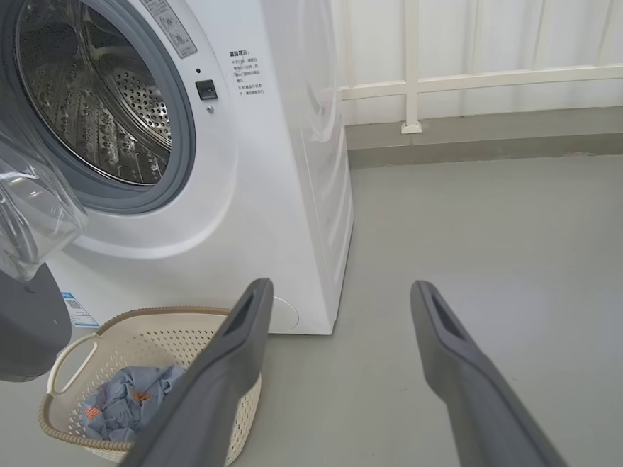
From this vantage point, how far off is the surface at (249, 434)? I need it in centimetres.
I'd estimate 53.1cm.
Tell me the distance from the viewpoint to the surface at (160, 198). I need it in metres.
Looks like 0.530m.
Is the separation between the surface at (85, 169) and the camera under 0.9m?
Yep
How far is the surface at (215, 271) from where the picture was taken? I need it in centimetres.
57.8cm, roughly.
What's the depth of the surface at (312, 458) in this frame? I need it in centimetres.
Roughly 48.7cm from the viewpoint.
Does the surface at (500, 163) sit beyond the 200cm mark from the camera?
Nope
